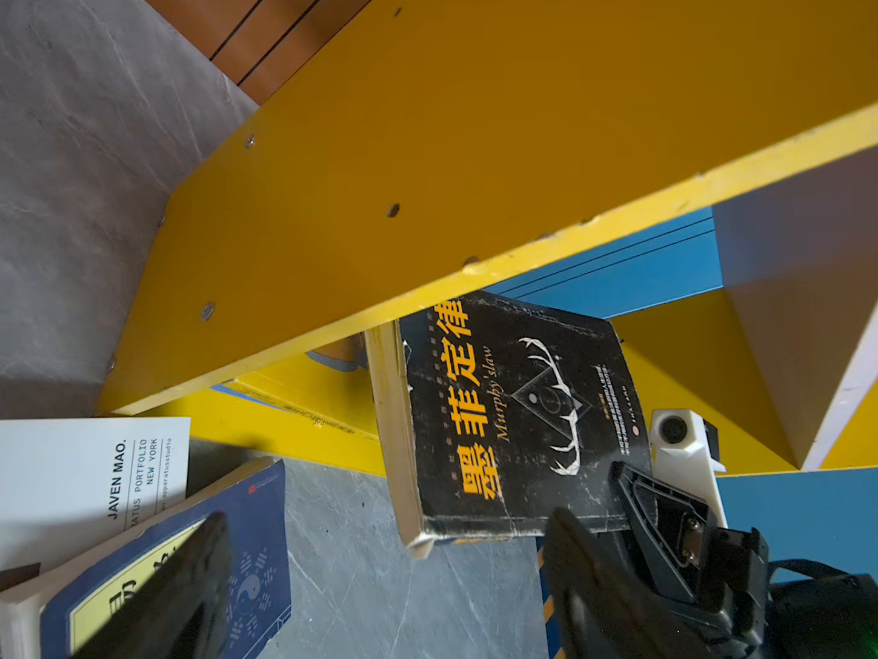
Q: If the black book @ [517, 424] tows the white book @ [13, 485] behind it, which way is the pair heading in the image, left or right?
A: Right
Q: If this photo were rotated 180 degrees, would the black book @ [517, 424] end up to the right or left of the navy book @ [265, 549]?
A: Left
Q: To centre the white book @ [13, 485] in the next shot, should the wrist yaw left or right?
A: Left
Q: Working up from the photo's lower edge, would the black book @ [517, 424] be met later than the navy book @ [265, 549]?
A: Yes
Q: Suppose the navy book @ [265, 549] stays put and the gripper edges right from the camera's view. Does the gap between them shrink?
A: No
